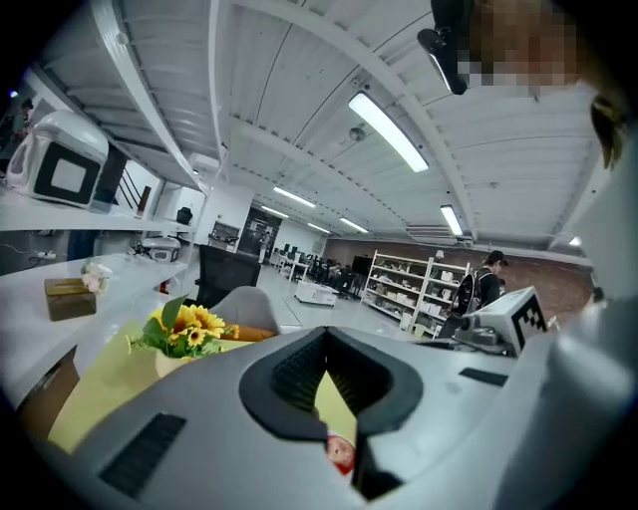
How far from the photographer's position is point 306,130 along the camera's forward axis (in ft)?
6.324

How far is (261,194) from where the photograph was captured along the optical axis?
4405 mm

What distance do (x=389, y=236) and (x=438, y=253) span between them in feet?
5.942

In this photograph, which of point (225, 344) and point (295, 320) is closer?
point (225, 344)

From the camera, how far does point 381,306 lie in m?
4.364

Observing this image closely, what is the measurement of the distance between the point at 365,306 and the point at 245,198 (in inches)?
201.86

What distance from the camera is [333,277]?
5.026 m

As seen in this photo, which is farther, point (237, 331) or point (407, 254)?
point (407, 254)

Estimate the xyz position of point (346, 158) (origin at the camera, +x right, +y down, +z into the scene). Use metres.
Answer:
(0.445, -1.656, 2.352)

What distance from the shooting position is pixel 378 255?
4896 millimetres

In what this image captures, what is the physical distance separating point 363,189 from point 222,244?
4352 mm

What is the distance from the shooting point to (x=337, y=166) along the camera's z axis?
2.654m

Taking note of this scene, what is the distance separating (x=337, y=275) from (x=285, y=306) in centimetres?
243.5

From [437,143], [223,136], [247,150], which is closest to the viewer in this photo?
[437,143]

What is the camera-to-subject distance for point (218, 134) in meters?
0.949

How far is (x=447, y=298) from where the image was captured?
2981mm

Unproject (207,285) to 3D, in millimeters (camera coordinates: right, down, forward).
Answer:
(-909, 254, 1040)

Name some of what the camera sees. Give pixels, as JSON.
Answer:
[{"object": "apple", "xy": [342, 454]}, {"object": "sunflowers", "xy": [185, 329]}]
